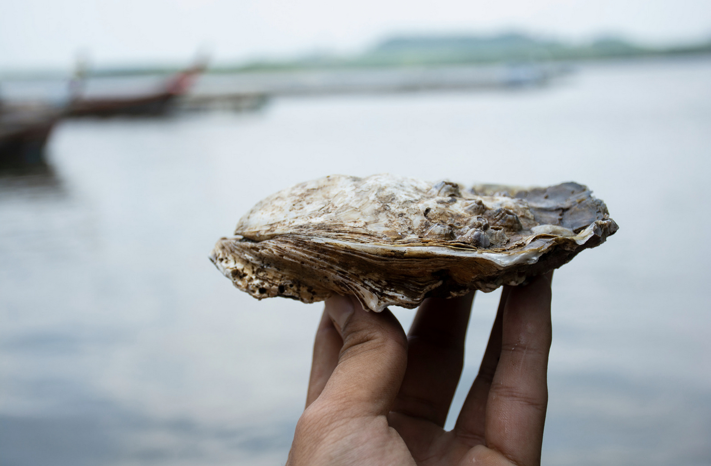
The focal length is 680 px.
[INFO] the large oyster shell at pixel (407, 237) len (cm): 12.0
